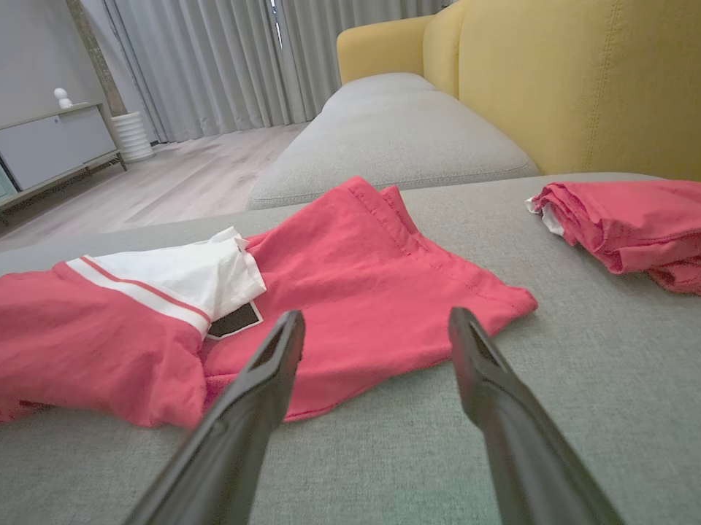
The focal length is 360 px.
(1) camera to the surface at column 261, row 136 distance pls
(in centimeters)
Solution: 322.5 cm
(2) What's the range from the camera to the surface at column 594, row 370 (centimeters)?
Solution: 18.3 cm
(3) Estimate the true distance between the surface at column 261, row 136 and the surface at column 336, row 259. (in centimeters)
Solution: 321.6 cm
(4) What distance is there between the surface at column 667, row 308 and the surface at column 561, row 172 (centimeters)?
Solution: 46.6 cm
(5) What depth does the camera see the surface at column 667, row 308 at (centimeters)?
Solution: 21.0 cm
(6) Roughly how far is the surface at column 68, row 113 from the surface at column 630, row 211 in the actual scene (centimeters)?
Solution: 308.4 cm
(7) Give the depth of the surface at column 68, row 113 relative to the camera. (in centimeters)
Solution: 241.0 cm
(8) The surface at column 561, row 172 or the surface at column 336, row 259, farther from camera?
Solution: the surface at column 561, row 172
